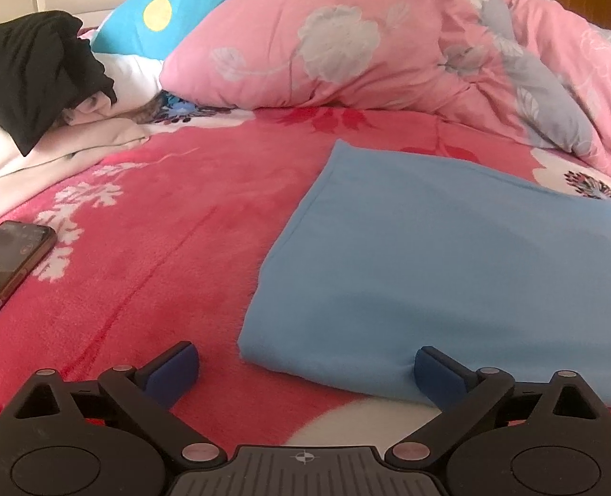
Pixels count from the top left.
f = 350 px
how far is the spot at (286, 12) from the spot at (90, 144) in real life 0.266 meters.
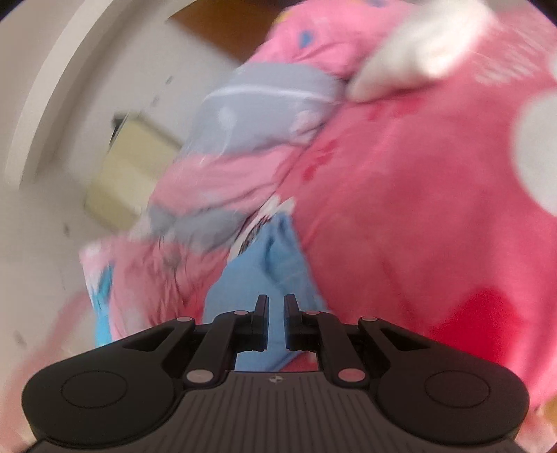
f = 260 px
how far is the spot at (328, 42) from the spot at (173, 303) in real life 0.773 meters.
